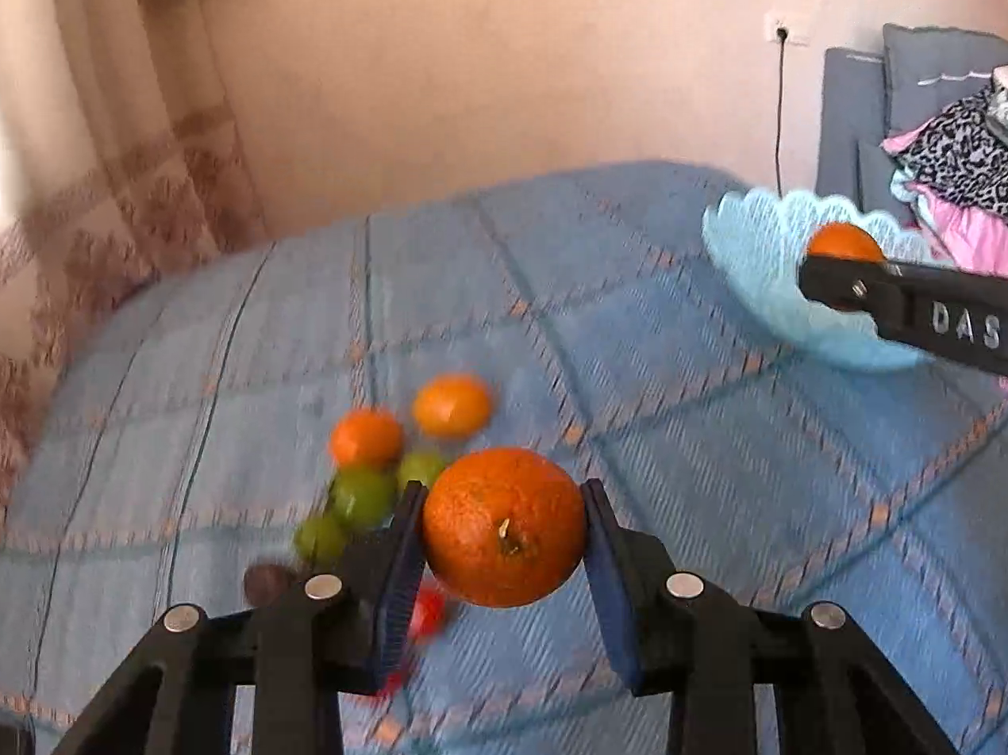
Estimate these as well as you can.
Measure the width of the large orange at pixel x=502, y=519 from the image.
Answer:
about 35 millimeters
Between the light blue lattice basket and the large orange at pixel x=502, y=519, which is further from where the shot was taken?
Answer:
the light blue lattice basket
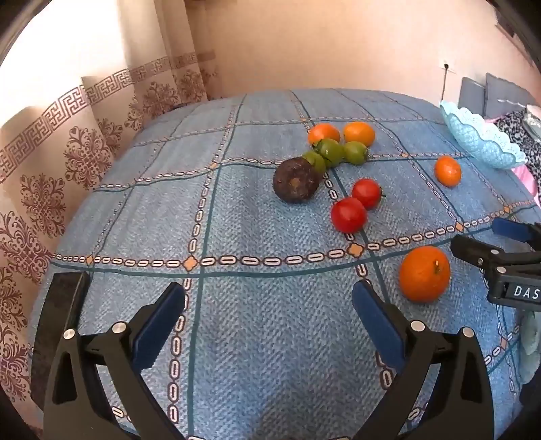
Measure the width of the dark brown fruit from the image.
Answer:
about 38 millimeters
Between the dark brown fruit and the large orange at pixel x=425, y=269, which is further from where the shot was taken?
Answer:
the dark brown fruit
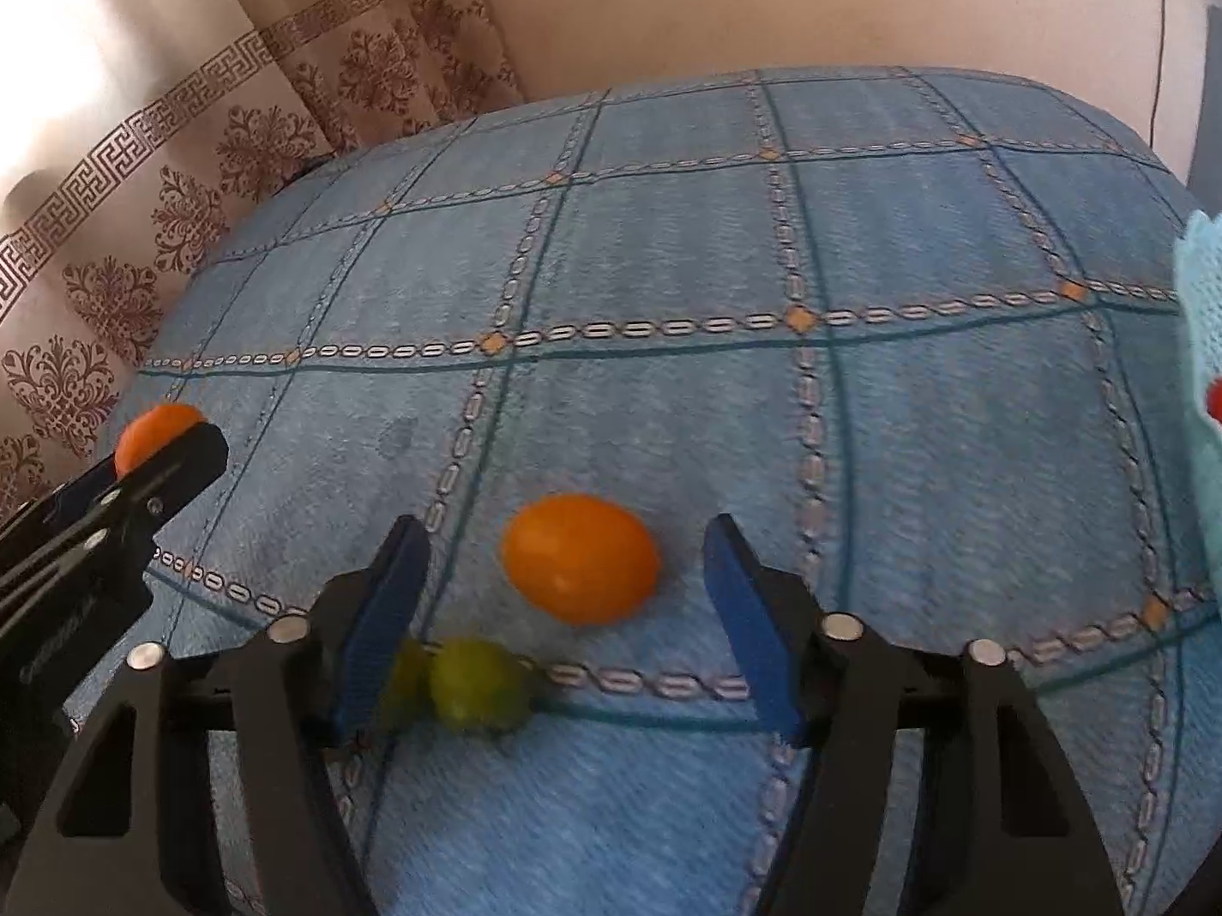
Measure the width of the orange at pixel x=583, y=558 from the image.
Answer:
about 42 millimeters
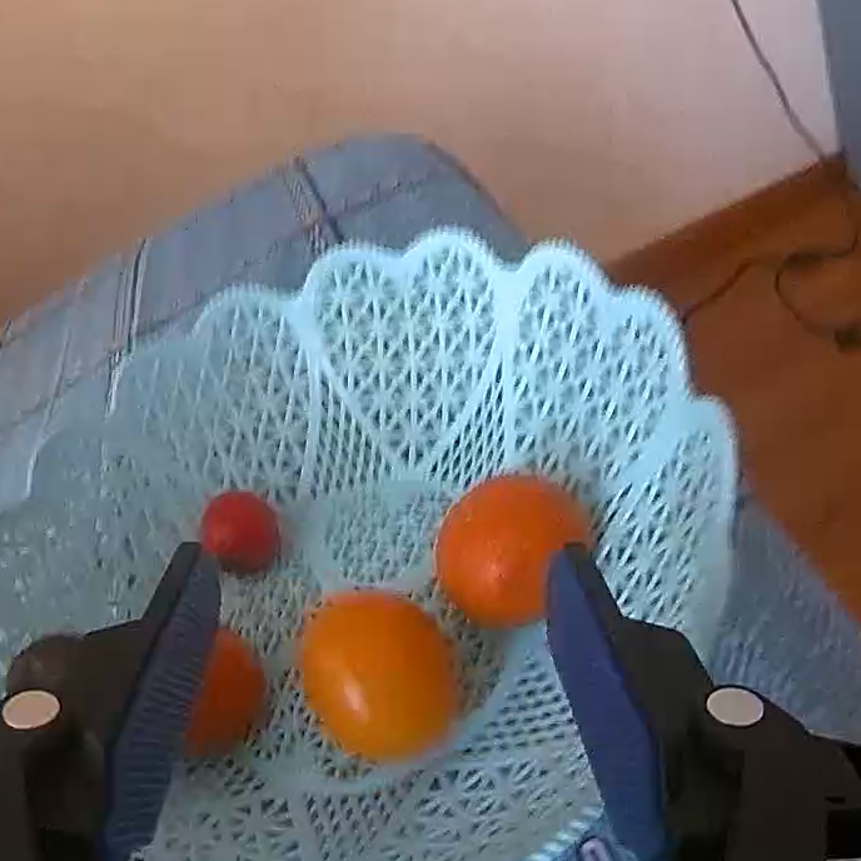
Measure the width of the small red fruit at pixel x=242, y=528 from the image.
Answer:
about 25 millimeters
